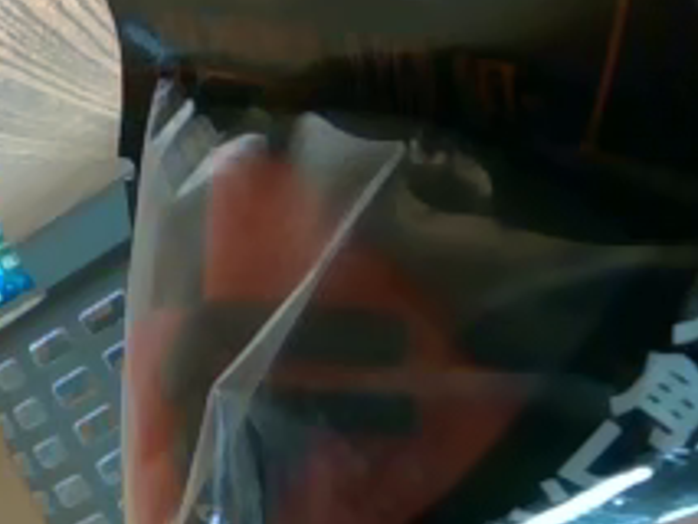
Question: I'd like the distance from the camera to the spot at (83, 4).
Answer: Measured from the camera, the spot at (83, 4) is 18.3 centimetres away.

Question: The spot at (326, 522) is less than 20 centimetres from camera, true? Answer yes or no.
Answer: Yes

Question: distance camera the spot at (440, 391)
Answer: The z-distance from the camera to the spot at (440, 391) is 9.6 centimetres.

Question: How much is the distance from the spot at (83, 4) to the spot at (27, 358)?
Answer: The direct distance between the spot at (83, 4) and the spot at (27, 358) works out to 37.1 centimetres.

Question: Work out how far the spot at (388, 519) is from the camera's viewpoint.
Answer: The distance between the lens and the spot at (388, 519) is 9.4 centimetres.

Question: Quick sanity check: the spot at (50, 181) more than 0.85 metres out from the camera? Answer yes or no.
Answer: No

